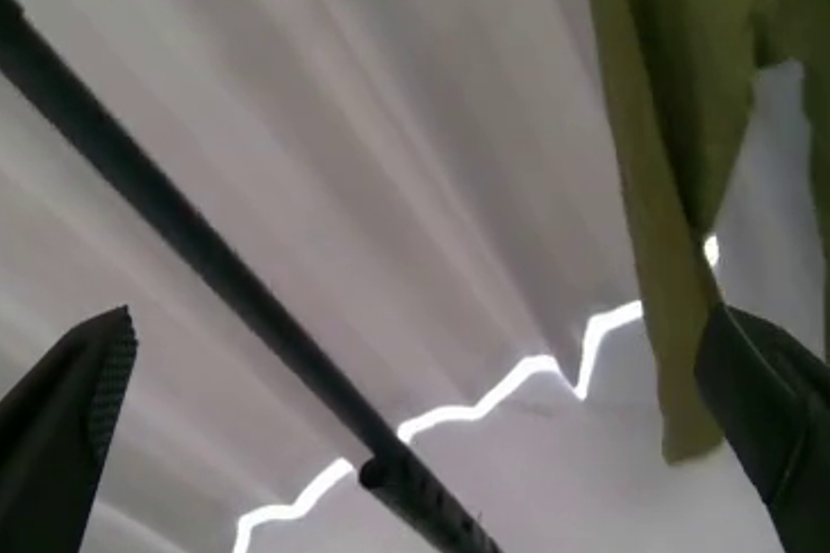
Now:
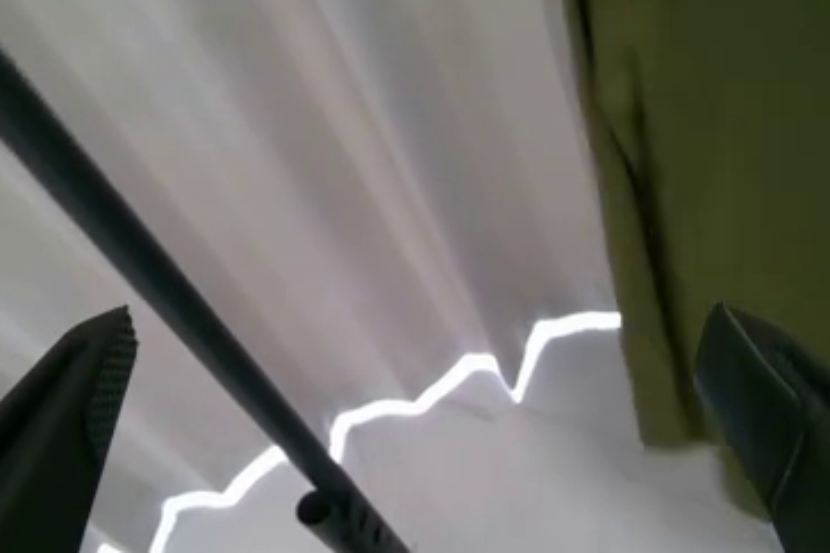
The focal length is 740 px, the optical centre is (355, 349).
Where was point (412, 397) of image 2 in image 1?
[472, 402]
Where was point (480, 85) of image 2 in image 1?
[506, 84]
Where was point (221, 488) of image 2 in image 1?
[291, 500]
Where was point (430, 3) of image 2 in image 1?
[449, 11]
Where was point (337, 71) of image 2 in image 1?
[367, 87]
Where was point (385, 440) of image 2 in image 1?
[451, 445]
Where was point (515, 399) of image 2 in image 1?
[578, 396]
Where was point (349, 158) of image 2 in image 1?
[386, 169]
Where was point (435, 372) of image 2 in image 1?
[493, 376]
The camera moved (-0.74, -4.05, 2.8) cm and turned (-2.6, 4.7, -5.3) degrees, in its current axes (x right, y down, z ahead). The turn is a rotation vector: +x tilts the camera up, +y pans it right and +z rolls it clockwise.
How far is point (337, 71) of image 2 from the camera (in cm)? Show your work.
In image 1: (367, 87)
Lens distortion: small
With the camera's turn undone = (367, 87) rotated by (2.6, -4.7, 5.3) degrees = (332, 48)
Shift in y = 48 − 71 = -23 px
Pixels from centre = 48 − 349 = -301 px
Depth = (focal length × move down − pixels from centre × move ahead) / shift = (740 × (-4.05) − (-301) × 2.8) / (-23) = (-2997 − (-842.8)) / (-23) = -2154.2 / (-23) = 93.7 cm
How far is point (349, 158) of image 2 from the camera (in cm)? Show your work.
In image 1: (386, 169)
Lens distortion: small
With the camera's turn undone = (386, 169) rotated by (2.6, -4.7, 5.3) degrees = (344, 134)
Shift in y = 134 − 158 = -24 px
Pixels from centre = 134 − 349 = -215 px
Depth = (focal length × move down − pixels from centre × move ahead) / shift = (740 × (-4.05) − (-215) × 2.8) / (-24) = (-2997 − (-602)) / (-24) = -2395 / (-24) = 99.8 cm
